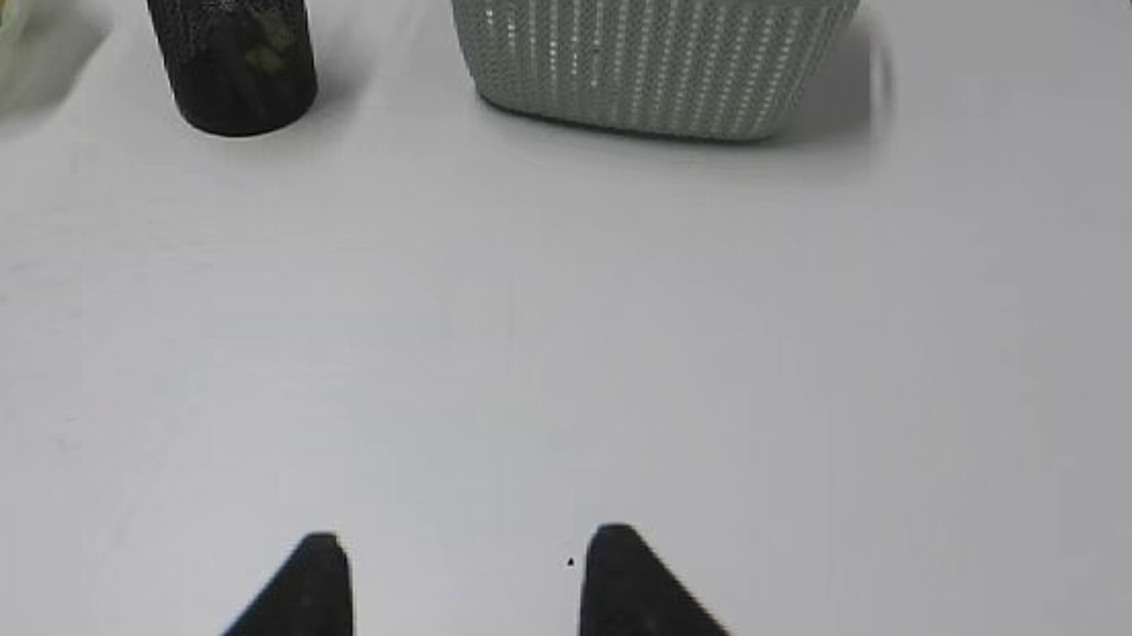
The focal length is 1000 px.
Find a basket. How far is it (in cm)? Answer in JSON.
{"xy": [661, 40], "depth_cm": 45.1}
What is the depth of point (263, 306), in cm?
43.4
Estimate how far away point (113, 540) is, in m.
0.36
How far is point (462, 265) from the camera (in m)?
0.45
